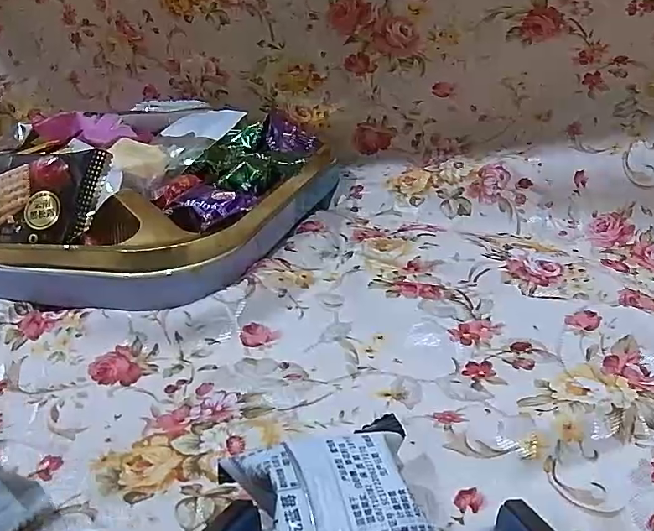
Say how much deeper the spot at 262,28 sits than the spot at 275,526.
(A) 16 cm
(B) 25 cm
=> B
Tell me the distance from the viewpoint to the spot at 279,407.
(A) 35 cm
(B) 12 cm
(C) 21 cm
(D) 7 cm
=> C
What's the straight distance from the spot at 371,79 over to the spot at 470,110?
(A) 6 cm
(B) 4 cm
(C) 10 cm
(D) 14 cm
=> A
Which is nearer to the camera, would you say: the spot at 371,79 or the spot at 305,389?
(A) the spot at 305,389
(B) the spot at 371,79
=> A
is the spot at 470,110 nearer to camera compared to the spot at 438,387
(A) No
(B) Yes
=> A
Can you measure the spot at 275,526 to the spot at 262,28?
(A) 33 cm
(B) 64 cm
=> A
